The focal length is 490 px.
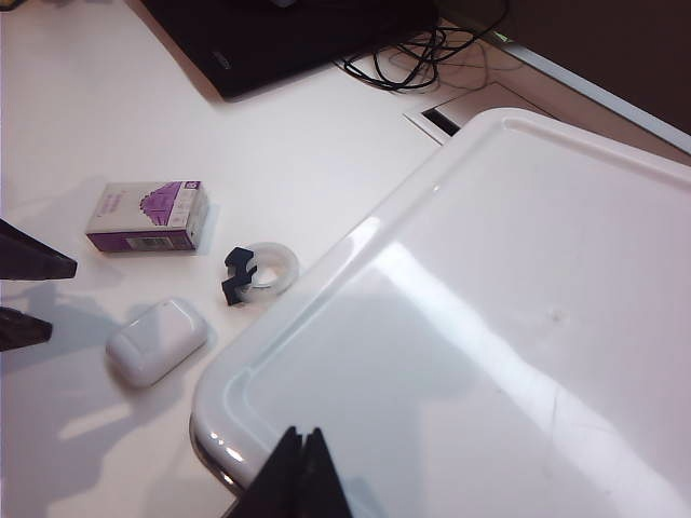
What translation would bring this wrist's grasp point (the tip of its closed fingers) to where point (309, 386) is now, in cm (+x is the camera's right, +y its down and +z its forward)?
(-0.3, -0.1, 4.0)

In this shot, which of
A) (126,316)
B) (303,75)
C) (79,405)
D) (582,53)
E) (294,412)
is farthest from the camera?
(303,75)

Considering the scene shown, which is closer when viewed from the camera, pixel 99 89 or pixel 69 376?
pixel 69 376

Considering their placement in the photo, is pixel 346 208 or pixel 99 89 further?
pixel 99 89

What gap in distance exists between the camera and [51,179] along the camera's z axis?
442 mm

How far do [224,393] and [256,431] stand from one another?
0.013 meters

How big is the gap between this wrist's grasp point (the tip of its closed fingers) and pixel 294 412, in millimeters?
35

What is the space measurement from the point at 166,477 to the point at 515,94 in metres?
0.437

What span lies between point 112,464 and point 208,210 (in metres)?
0.201

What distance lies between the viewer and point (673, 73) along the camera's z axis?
384mm

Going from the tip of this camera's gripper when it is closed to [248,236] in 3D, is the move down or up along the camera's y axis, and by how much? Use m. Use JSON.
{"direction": "up", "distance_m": 0.053}

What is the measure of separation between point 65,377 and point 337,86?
1.195 ft

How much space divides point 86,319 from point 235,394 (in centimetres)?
25.7

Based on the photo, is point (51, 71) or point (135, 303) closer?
point (135, 303)

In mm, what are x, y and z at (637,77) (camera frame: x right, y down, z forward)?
(239, -151, 413)

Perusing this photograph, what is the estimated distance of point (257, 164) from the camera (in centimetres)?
43.8

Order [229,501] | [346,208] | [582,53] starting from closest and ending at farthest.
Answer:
[229,501] < [346,208] < [582,53]

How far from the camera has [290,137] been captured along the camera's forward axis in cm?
46.1

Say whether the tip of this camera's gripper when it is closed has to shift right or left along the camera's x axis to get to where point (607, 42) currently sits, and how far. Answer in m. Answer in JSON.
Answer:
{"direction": "right", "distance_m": 0.226}

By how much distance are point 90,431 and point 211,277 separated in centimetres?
12.1

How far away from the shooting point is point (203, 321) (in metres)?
0.329

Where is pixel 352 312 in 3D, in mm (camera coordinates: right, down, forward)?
(0, 17, 152)

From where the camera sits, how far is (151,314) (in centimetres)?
31.3

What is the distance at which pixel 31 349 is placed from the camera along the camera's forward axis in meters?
0.326

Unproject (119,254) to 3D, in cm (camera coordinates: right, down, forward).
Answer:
(-17.8, -0.2, 37.7)

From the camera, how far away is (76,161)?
458 mm

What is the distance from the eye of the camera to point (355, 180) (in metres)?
0.415
